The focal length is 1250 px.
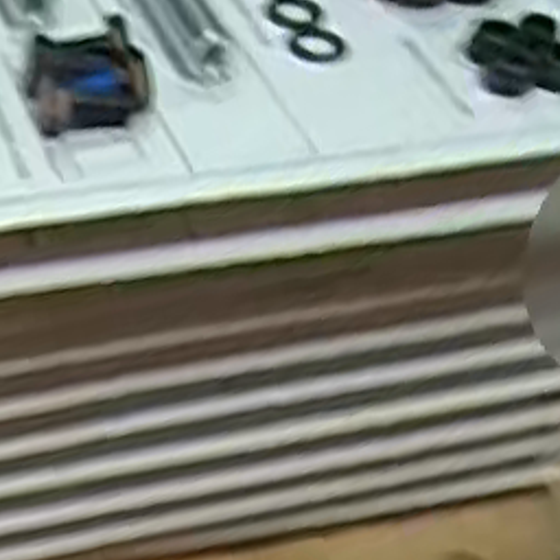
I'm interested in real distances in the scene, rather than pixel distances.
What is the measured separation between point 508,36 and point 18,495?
0.221 m

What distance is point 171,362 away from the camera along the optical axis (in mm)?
393

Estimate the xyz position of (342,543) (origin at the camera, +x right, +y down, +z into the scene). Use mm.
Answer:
(25, 104, 491)

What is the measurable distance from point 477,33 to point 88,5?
5.11 inches

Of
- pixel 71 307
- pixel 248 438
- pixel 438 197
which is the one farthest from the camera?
pixel 248 438

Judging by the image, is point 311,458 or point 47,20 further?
point 311,458

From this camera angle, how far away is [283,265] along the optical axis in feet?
1.244

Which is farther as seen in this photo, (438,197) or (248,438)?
(248,438)

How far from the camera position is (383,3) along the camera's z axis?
439 mm

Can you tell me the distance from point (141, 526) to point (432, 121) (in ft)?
0.557

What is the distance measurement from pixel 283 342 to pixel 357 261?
0.127ft

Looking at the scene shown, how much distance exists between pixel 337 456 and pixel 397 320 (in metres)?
0.061

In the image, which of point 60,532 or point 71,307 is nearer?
point 71,307

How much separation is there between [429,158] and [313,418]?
0.348 ft

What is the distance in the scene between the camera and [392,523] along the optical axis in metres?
0.501

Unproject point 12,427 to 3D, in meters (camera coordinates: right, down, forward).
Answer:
(-0.083, 0.046, 0.382)

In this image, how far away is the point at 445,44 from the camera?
0.431 metres

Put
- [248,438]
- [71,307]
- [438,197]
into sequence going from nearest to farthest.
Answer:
[71,307] < [438,197] < [248,438]

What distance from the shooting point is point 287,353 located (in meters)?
0.414

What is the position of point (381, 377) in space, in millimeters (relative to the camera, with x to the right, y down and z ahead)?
(35, 34, 440)

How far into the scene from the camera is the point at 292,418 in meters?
0.433

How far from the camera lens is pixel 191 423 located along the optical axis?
0.414 meters

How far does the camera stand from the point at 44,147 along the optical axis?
354mm
